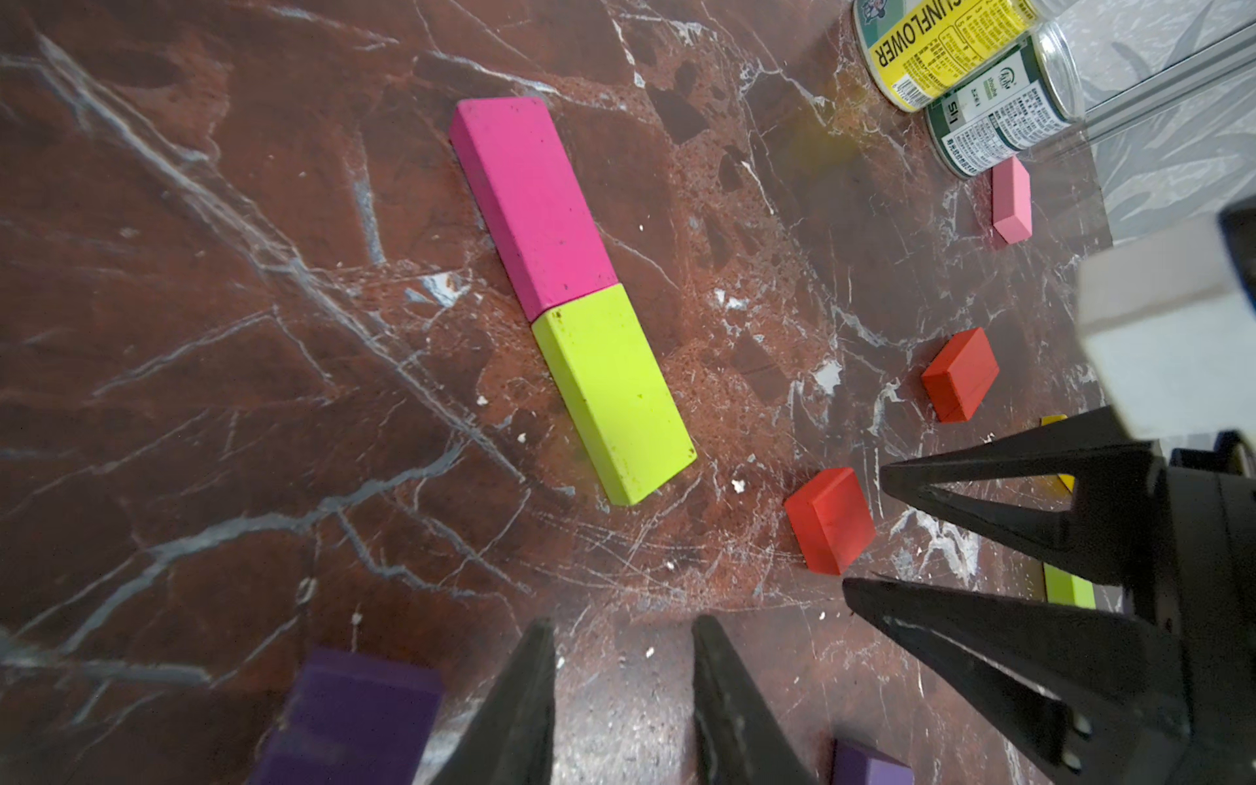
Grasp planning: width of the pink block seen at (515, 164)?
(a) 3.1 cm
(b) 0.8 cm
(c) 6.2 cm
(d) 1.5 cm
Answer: (a)
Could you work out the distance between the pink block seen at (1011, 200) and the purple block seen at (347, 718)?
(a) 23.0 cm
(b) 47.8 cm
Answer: (b)
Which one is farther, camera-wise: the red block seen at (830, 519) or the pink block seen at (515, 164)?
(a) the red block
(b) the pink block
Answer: (a)
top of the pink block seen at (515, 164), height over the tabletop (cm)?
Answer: 1.5 cm
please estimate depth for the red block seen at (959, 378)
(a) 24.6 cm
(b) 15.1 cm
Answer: (a)
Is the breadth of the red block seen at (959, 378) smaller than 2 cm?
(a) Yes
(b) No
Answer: (b)
